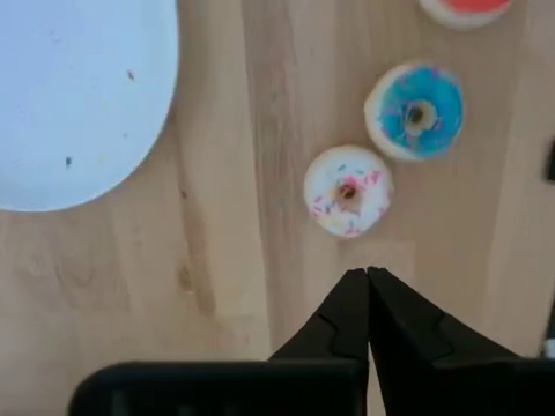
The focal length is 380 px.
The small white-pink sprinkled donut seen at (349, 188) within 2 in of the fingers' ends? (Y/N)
N
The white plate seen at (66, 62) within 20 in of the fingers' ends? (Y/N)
Y
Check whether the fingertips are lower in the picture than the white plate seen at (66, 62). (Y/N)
Y
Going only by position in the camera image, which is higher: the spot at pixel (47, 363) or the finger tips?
the finger tips
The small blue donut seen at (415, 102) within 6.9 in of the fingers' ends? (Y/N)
Y
